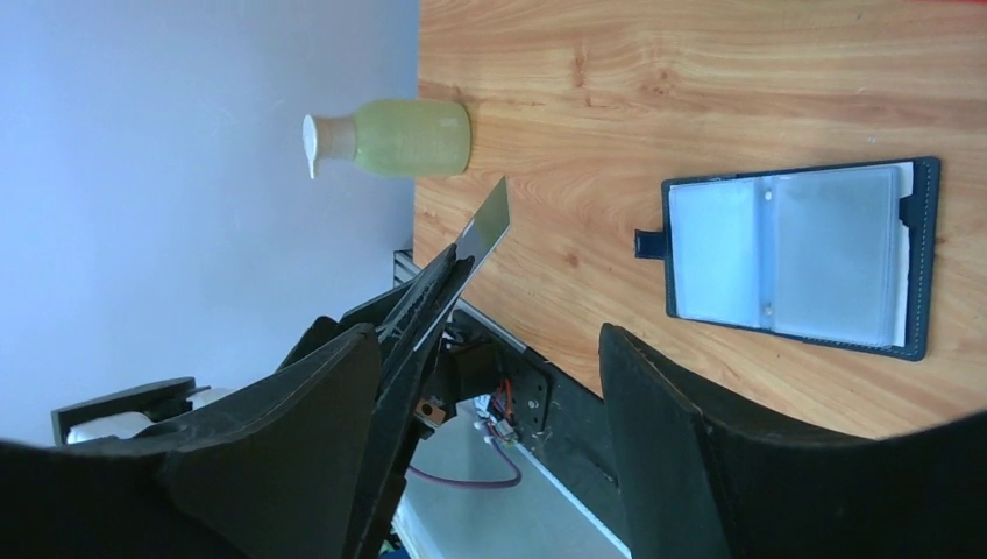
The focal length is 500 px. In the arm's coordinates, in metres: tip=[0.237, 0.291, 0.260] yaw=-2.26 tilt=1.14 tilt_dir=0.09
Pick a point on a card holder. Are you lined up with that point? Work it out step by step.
Card holder: pixel (800, 245)
Where the gripper would land if lowered vertically: (843, 265)
Error right in the picture ≈ -0.023 m
Error up in the picture ≈ 0.009 m
Picture right, in the arm's axes = (cos(yaw), sin(yaw)) = (cos(-2.26), sin(-2.26)) = (-0.636, -0.772)
Picture up, in the arm's axes = (-sin(yaw), cos(yaw)) = (0.772, -0.636)
Move = error right * picture right + error up * picture up = -0.023 * (-0.636, -0.772) + 0.009 * (0.772, -0.636) = (0.022, 0.012) m
Target = tip + move = (0.237, 0.291) + (0.022, 0.012) = (0.259, 0.303) m
Length of the move = sqrt(0.022^2 + 0.012^2) = 0.025 m
Lined up (within 0.02 m)? 0.025 >= 0.02, so no
